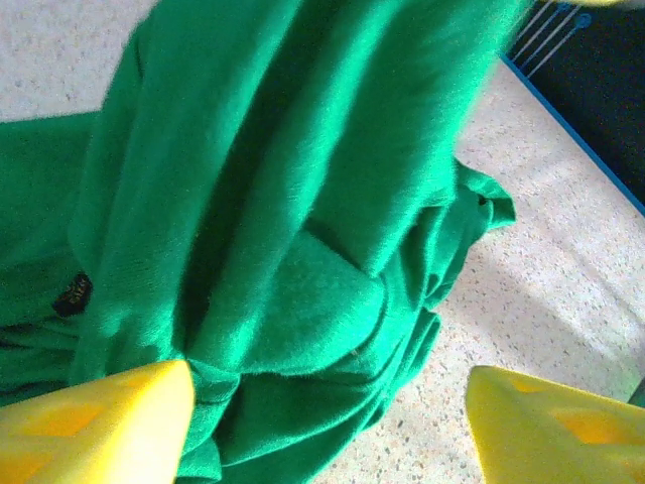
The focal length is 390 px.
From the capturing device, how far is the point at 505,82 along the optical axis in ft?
1.803

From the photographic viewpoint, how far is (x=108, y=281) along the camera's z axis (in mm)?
92

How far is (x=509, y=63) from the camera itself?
59.4 centimetres

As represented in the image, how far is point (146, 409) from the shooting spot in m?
0.073

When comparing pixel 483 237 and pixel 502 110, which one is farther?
pixel 502 110

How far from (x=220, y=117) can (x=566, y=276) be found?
395 mm

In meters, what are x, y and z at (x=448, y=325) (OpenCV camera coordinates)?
(0.093, 0.061, 0.287)

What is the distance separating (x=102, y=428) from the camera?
6.3 cm

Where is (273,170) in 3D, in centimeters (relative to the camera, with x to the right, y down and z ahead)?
(-1.0, -1.5, 8.3)

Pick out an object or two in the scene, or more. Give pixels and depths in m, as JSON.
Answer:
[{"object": "small dark label", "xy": [73, 294], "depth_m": 0.164}, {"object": "rumpled t-shirt", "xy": [281, 201], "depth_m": 0.085}]

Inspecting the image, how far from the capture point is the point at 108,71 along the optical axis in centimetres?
28.3

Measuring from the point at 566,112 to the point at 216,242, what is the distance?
654 millimetres

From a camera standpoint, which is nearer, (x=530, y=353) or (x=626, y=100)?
(x=530, y=353)

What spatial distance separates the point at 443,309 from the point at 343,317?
0.701 feet

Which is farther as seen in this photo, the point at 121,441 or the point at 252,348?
the point at 252,348

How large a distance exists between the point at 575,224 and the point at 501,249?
13.9cm

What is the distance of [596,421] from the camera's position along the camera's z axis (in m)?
0.069

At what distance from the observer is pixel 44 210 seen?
7.13 inches
